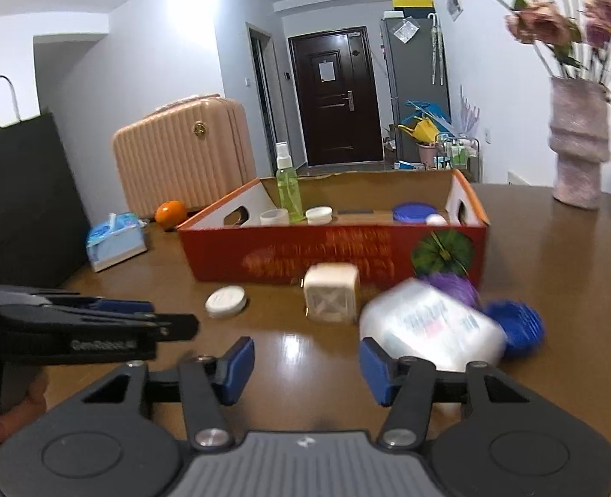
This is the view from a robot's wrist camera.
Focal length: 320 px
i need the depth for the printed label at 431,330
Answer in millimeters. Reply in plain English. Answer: The camera is separated from the printed label at 431,330 by 180 millimeters.
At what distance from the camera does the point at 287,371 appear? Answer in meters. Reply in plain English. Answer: The distance from the camera to the point at 287,371 is 0.224 meters.
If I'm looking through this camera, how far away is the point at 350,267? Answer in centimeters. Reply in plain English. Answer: The point at 350,267 has a depth from the camera of 27.2 centimeters.
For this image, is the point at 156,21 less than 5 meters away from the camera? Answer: Yep
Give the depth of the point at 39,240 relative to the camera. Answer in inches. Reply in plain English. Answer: The camera is separated from the point at 39,240 by 16.4 inches.
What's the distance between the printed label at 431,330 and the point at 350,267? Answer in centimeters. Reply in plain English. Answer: The Euclidean distance from the printed label at 431,330 to the point at 350,267 measures 10.6 centimeters.
